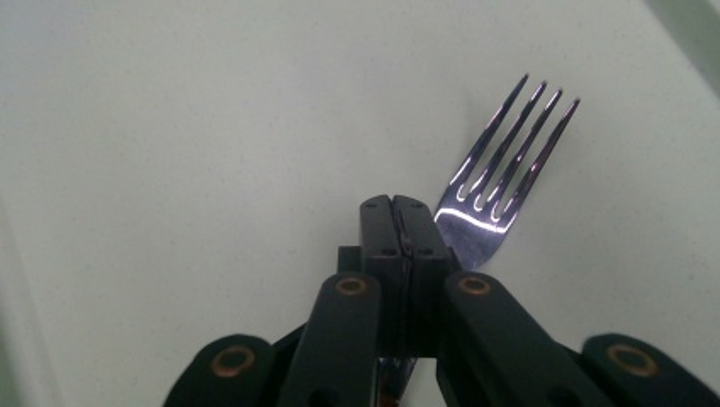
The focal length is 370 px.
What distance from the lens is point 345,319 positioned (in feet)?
0.197

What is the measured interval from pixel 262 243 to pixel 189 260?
0.026 meters

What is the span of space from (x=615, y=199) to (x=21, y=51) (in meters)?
0.232

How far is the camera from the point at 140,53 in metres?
0.145

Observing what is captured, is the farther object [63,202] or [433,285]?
[63,202]

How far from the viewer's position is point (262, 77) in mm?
140

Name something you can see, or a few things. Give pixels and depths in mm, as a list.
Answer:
- fork (478, 228): 121 mm

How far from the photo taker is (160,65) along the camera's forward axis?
0.143m

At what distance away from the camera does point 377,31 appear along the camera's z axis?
0.464ft

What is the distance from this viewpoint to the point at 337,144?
133 mm

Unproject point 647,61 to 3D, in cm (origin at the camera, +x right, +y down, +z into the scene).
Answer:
(10.4, -5.1, 13.2)

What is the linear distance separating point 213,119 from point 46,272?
0.261 ft

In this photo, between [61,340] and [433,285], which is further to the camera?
[61,340]

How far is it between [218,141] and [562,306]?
13.2 centimetres

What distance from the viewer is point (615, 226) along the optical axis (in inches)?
4.83

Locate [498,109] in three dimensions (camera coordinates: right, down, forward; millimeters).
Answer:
(50, -34, 133)

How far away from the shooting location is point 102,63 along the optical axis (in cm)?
14.5

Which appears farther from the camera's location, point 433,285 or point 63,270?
point 63,270
